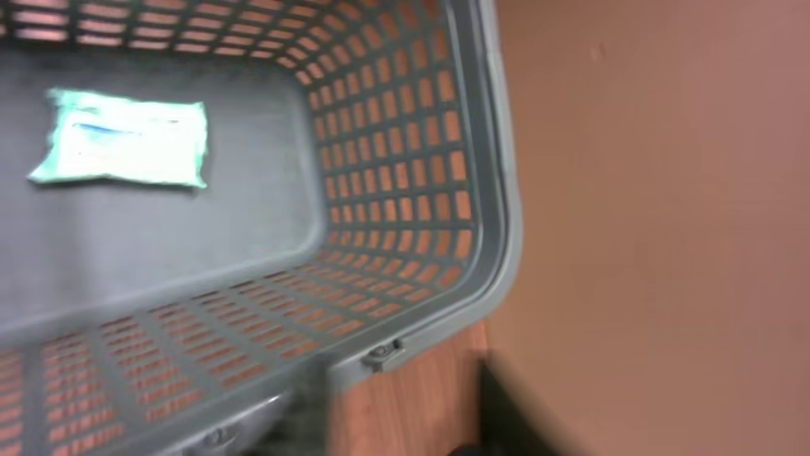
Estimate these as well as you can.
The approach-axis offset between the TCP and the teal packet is twenty-nine centimetres.
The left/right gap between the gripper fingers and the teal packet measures twenty-five centimetres left.
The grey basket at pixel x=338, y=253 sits thirty-seven centimetres from the gripper's fingertips.
